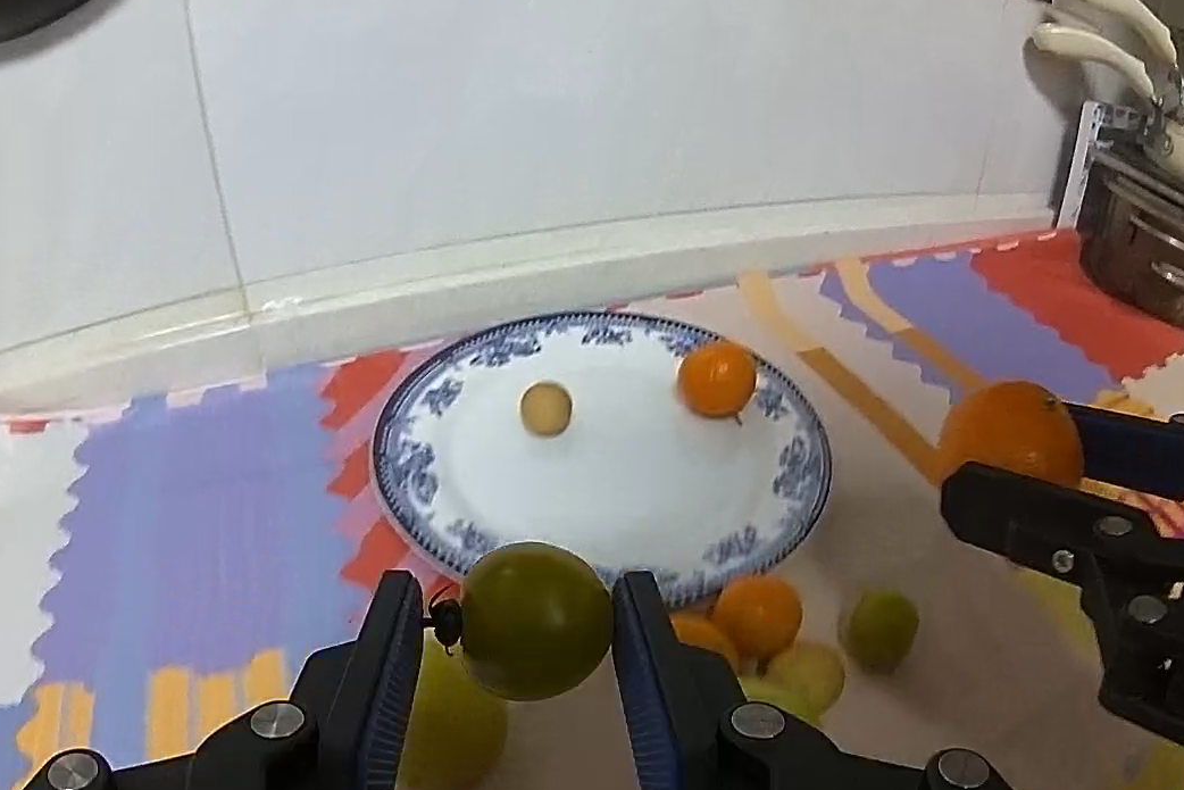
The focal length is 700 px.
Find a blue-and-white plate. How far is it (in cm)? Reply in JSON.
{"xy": [647, 484], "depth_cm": 31.6}
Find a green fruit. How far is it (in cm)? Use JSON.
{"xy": [533, 603], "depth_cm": 10.7}
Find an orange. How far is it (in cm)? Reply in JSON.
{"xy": [1019, 427], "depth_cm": 12.9}
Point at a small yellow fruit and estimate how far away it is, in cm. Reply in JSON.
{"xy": [545, 407], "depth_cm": 34.0}
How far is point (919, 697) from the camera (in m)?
0.215
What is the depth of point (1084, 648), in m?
0.215
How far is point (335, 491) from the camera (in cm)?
32.5
